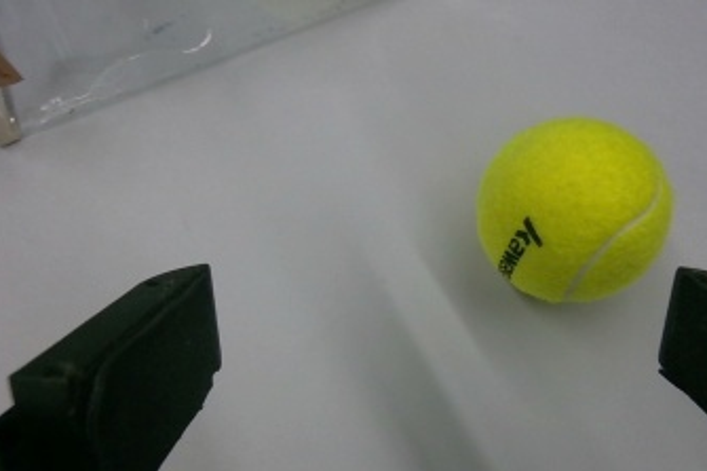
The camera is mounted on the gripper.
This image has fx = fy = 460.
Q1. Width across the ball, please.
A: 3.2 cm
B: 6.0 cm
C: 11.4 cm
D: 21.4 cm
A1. B

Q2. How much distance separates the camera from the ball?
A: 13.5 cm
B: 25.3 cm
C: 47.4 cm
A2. A

